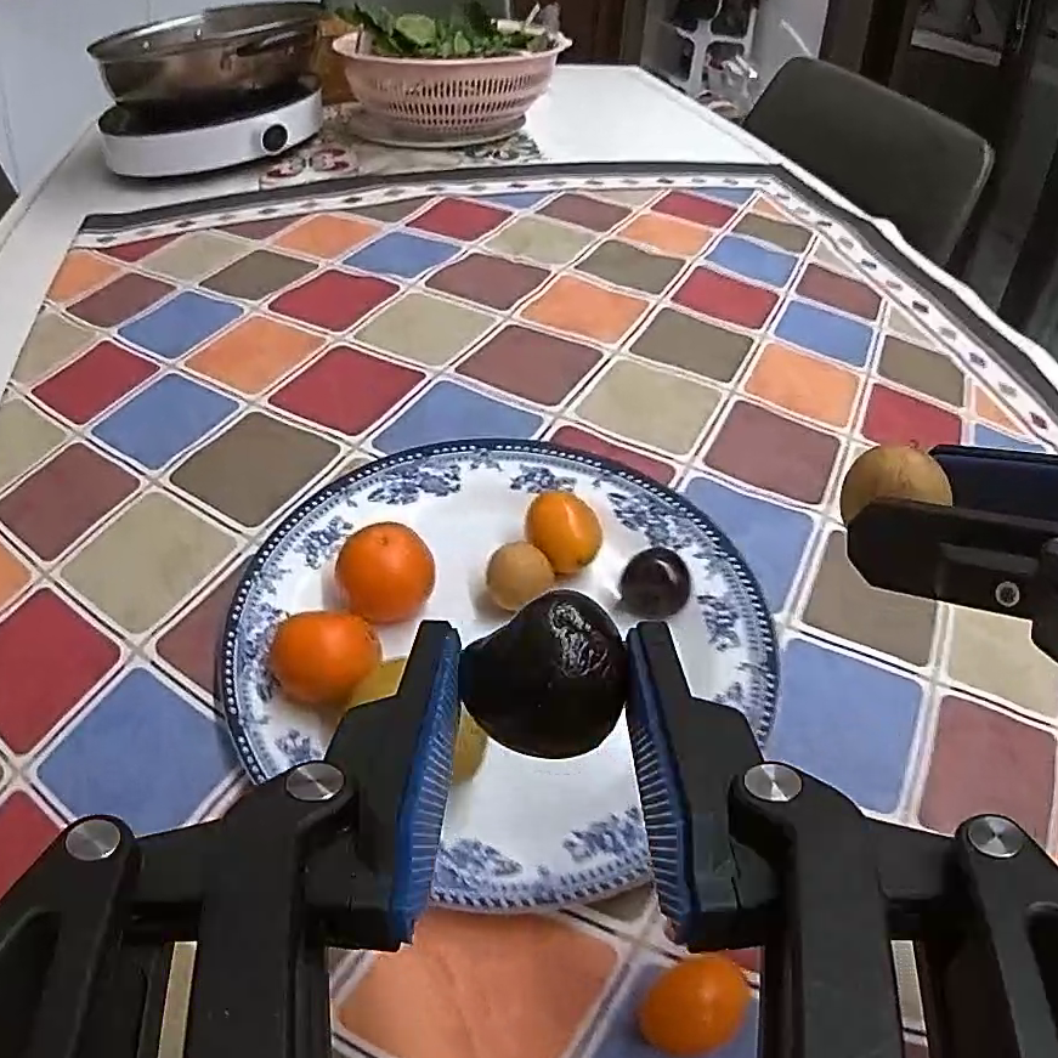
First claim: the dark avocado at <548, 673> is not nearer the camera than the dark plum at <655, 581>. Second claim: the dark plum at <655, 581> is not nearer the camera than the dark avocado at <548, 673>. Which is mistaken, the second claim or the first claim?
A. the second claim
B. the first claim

B

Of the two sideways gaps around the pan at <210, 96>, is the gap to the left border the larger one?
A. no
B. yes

A

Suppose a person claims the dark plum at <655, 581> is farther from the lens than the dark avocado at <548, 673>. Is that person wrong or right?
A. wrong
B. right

B

